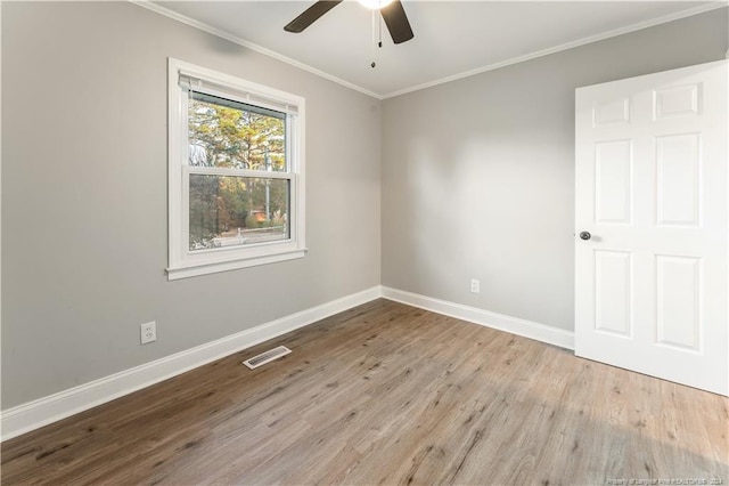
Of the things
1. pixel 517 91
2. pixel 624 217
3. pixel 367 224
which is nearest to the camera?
pixel 624 217

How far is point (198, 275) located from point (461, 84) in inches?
116

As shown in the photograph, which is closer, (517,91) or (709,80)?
(709,80)

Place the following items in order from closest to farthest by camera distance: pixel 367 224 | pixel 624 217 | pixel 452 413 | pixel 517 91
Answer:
1. pixel 452 413
2. pixel 624 217
3. pixel 517 91
4. pixel 367 224

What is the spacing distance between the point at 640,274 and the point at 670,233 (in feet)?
1.06

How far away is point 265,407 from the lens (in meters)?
1.99

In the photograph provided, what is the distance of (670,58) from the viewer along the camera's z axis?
2268mm

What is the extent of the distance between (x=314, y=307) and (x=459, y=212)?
1.76m

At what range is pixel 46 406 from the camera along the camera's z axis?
1.84 m

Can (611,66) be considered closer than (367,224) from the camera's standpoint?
Yes

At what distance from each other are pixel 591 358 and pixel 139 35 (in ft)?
12.7

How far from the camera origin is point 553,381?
7.41 feet

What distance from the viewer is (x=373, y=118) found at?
3.90m

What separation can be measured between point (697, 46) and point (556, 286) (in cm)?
187

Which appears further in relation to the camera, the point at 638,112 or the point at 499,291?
the point at 499,291

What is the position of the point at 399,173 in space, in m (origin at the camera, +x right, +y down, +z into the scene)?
(0.40, -0.80, 3.88)

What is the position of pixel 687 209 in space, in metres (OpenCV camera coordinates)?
(2.09, -0.22, 2.15)

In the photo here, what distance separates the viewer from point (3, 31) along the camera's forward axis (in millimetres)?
1659

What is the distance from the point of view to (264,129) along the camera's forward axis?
115 inches

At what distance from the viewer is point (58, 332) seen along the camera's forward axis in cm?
188

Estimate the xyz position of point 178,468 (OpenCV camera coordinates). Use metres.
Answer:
(-0.86, 1.04, 1.54)

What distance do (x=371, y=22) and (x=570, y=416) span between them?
281 centimetres

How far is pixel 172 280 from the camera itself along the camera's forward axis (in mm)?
2330
